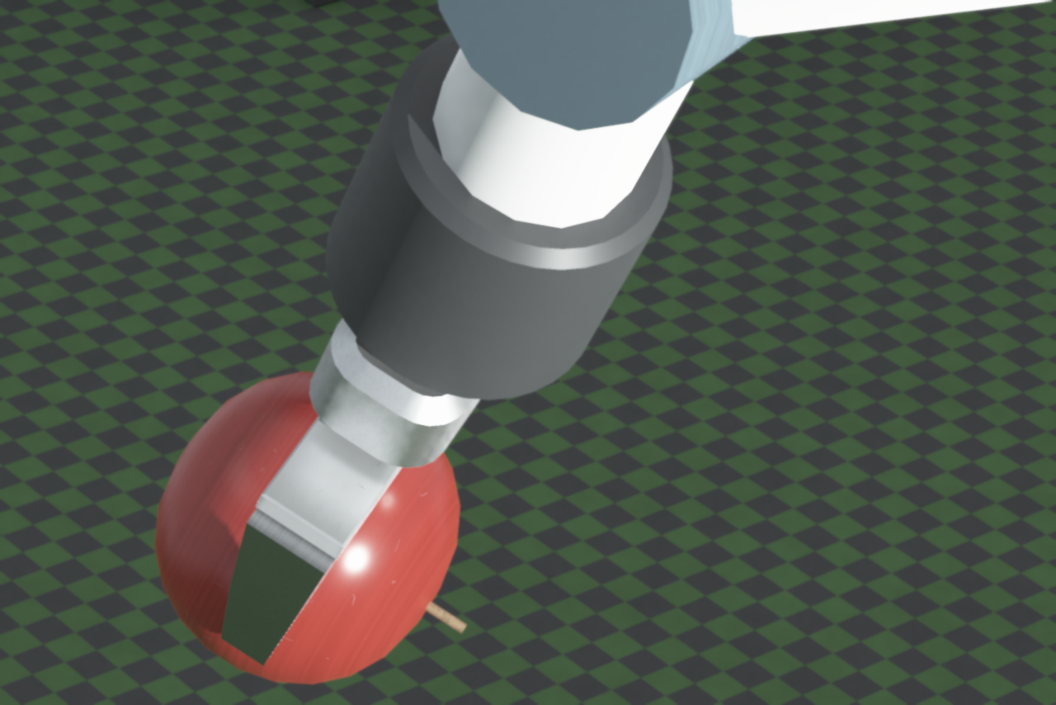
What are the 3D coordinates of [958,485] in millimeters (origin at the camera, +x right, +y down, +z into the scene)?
(312, 97, 3198)

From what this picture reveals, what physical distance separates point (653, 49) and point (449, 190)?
85mm

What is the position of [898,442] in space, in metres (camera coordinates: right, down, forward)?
(0.273, 0.066, 3.247)

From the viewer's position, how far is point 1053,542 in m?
3.138

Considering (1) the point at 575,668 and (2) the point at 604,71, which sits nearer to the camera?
(2) the point at 604,71

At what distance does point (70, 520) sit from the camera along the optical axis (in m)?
3.087

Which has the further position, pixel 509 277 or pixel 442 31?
pixel 442 31

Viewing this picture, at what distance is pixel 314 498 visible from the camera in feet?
3.124

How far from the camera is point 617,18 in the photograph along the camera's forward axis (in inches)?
32.71

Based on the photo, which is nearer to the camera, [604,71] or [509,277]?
[604,71]

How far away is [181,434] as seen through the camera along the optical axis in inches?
125.83

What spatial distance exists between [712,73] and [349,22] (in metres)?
0.318

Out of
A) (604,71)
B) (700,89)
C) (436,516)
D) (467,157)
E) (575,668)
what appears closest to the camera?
(604,71)

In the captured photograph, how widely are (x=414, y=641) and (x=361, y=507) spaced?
203.3 centimetres

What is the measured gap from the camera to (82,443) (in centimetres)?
317.7

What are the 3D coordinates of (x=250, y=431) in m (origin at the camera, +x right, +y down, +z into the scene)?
(-0.065, 0.018, 1.024)

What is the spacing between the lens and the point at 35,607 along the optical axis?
9.810 feet

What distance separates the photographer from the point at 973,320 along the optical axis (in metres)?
3.412

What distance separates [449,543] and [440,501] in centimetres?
1.2

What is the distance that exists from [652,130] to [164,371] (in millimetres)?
2407

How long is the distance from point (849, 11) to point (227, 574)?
257 mm

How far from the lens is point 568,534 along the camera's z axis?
3110 mm

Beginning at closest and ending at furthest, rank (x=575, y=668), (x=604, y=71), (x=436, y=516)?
(x=604, y=71) < (x=436, y=516) < (x=575, y=668)
